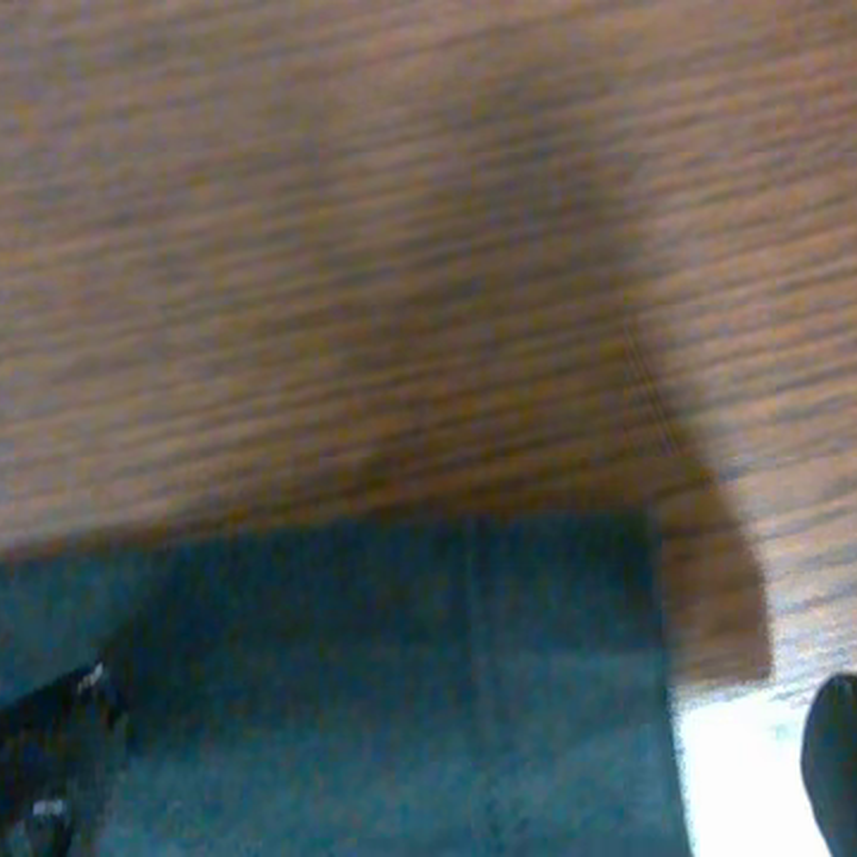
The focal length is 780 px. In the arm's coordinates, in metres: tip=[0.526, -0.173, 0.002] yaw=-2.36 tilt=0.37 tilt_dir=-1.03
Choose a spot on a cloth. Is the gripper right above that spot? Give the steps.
Cloth: at (393, 674)
Going straight down, the gripper lands at: (458, 687)
Error right in the picture ≈ -0.008 m
Error up in the picture ≈ 0.001 m
Picture right, in the arm's axes = (cos(yaw), sin(yaw)) = (cos(-2.36), sin(-2.36)) = (-0.710, -0.704)
Picture up, in the arm's axes = (-sin(yaw), cos(yaw)) = (0.704, -0.710)
Move = error right · picture right + error up · picture up = -0.008 · (-0.710, -0.704) + 0.001 · (0.704, -0.710) = (0.006, 0.005) m
Goal = tip + move = (0.526, -0.173) + (0.006, 0.005) = (0.532, -0.168) m
Distance to move = √(0.006² + 0.005²) = 0.008 m
Lined up (within 0.02 m)? 0.008 < 0.02, so yes
